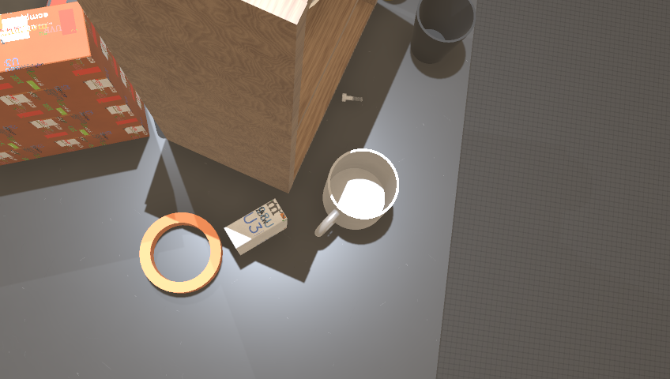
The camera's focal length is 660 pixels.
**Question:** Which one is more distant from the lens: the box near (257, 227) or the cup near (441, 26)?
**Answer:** The cup.

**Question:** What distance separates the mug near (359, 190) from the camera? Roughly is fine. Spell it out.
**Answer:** Eight hundred ninety-eight millimetres.

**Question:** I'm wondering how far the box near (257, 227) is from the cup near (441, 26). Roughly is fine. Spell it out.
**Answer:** Three hundred ninety-six millimetres.

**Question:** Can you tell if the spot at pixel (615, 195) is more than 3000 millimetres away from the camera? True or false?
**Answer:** False.

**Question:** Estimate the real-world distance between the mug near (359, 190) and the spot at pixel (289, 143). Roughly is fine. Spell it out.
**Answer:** Two hundred seventy-six millimetres.

